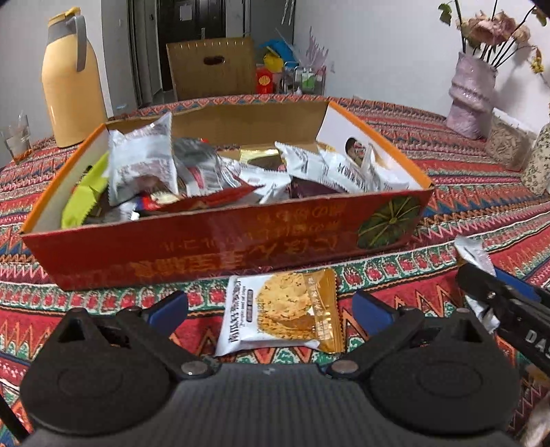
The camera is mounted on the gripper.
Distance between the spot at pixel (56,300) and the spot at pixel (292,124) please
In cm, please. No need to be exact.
Best guess: 37 centimetres.
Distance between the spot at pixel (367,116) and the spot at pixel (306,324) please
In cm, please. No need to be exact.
Best guess: 54 centimetres.
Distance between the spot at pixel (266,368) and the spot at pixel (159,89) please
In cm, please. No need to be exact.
Best guess: 503 centimetres.
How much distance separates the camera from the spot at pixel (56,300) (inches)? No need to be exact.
Roughly 6 inches from the viewpoint.
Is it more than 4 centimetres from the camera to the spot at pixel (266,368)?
Yes.
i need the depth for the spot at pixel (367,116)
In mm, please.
Close to 534 millimetres.
